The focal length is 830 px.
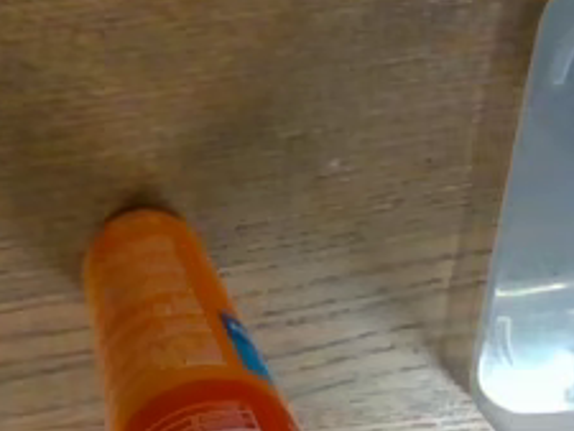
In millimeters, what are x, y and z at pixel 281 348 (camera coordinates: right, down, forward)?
(-2, 32, 202)

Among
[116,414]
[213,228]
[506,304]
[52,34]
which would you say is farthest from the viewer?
[506,304]

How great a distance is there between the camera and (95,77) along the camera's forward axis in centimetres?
17.0

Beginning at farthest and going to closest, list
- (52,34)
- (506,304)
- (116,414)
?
1. (506,304)
2. (52,34)
3. (116,414)

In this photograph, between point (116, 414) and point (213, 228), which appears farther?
point (213, 228)

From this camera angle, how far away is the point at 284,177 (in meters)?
0.188

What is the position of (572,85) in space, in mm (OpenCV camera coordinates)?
(59, -27, 198)

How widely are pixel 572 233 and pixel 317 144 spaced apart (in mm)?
67

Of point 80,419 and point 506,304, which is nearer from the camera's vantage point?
point 80,419

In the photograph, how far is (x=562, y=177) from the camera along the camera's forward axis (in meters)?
0.206

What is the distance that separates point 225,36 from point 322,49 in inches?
0.82

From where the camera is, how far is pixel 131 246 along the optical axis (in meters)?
0.165

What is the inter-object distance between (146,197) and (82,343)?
0.038 m

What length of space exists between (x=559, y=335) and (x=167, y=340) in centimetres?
12.7

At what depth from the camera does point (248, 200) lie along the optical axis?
0.188 meters

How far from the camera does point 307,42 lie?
0.180 m

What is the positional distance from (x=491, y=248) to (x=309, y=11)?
72mm

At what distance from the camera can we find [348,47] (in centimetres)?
18.3

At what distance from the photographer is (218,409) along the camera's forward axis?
10.8 centimetres

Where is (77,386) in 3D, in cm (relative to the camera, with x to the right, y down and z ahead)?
(-5.0, 4.1, 19.0)

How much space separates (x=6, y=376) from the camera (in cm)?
18.4

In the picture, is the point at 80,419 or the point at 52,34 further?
the point at 80,419

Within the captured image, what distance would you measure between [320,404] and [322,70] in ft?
0.268
